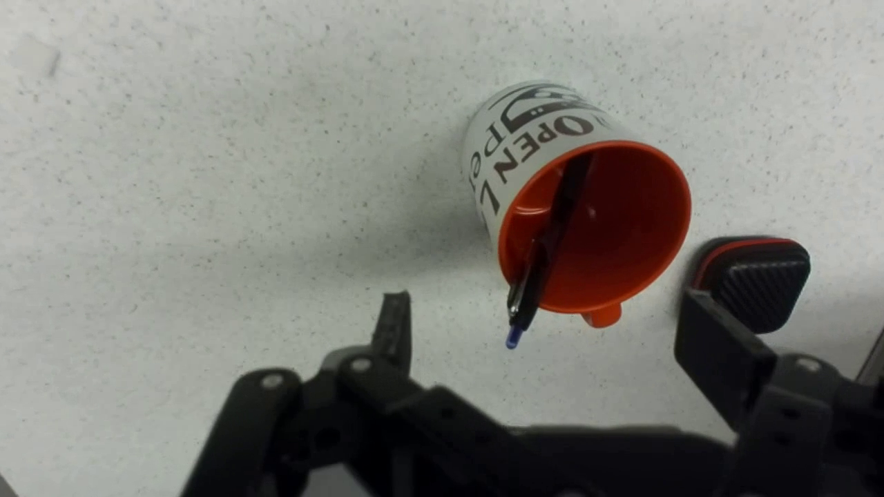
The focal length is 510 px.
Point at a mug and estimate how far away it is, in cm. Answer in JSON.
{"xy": [535, 128], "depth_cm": 21.9}
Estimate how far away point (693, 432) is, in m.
0.47
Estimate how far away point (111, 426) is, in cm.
36.1
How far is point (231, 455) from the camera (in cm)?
8.8
